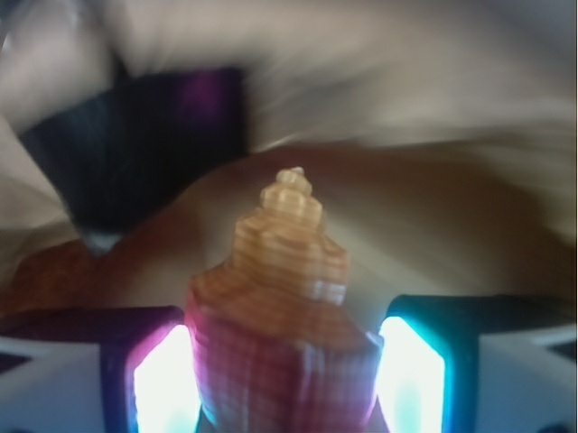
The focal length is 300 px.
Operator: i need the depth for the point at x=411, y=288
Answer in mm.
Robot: 140
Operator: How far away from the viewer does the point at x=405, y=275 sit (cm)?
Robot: 14.0
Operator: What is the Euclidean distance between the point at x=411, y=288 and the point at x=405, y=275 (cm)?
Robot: 0.7
